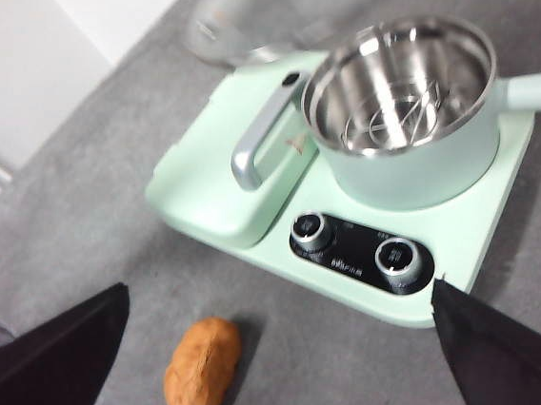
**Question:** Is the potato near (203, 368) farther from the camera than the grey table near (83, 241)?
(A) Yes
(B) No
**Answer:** B

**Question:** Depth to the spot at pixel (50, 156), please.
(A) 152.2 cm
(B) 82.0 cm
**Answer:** B

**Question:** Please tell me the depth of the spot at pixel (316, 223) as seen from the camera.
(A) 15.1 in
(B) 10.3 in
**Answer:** A

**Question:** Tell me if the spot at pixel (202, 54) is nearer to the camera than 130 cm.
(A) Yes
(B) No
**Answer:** A

